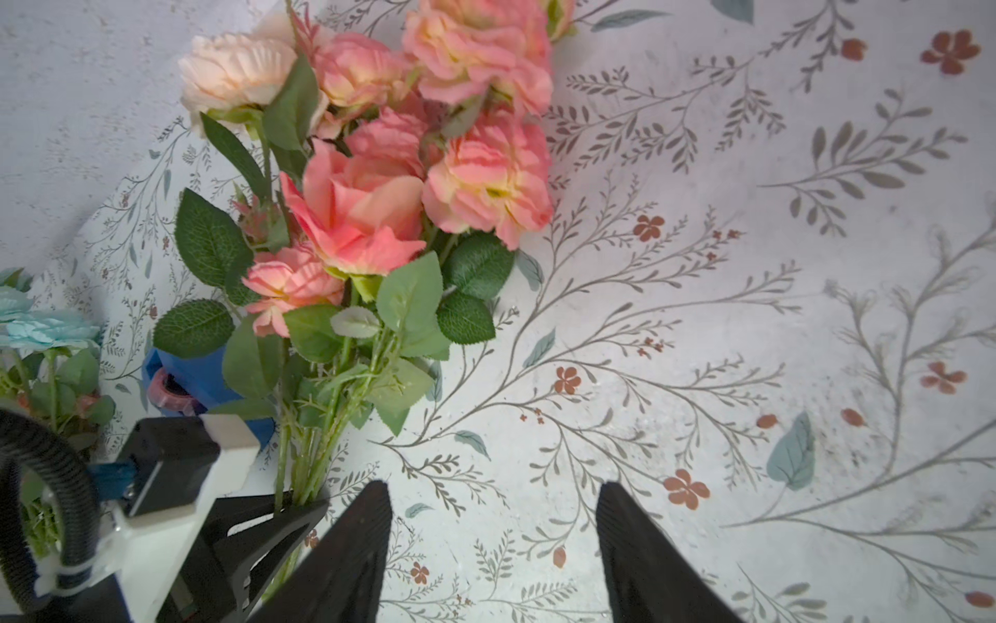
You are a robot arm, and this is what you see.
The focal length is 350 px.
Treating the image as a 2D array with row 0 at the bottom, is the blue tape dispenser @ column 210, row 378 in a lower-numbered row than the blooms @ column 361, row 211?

Yes.

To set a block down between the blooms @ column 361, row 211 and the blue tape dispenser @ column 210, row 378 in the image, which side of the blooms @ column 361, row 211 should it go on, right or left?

Left.

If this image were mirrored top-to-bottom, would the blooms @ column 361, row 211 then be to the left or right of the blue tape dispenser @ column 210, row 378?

Right.

